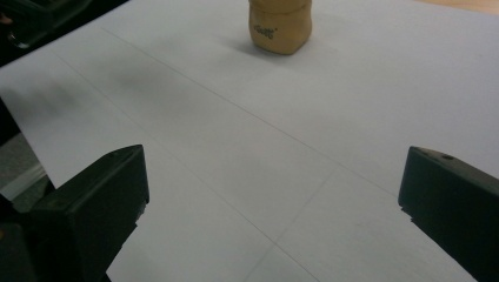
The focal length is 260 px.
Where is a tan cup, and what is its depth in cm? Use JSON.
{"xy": [279, 17], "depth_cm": 29.9}
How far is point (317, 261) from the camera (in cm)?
19.2
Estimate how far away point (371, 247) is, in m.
0.191
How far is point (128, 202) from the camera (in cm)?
7.6
